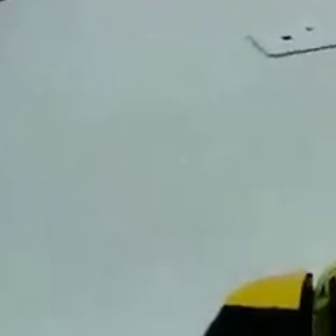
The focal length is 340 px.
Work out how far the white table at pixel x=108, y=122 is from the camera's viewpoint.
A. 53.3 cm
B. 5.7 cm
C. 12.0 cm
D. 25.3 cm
D
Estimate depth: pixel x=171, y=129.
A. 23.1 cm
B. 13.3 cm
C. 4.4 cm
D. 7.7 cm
A
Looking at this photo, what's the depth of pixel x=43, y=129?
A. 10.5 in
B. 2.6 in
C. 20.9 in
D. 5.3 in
A
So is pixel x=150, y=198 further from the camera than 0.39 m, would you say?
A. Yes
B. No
B
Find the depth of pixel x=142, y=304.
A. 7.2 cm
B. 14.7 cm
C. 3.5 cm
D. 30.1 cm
B
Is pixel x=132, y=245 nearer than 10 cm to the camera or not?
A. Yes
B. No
B
